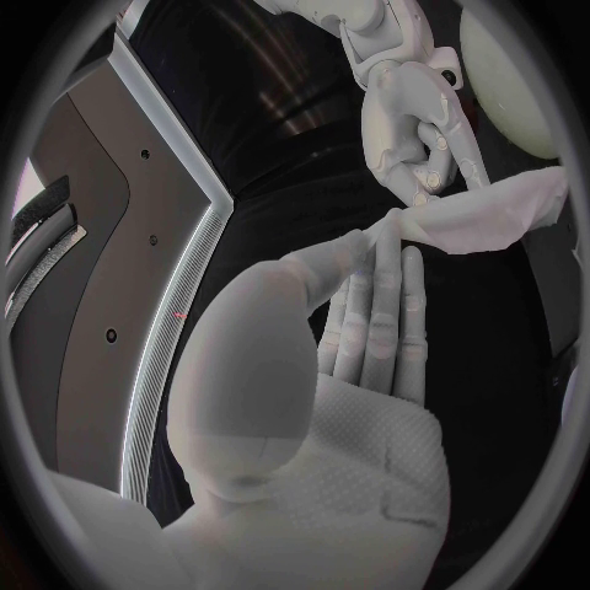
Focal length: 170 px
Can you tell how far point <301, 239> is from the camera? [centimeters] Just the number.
86.1
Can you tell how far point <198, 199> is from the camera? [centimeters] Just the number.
117.4
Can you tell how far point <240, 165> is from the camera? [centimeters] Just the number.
124.2
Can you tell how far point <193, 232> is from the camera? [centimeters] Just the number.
116.0
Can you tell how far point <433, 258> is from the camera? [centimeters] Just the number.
50.0
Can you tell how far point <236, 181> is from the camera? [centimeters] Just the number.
136.2
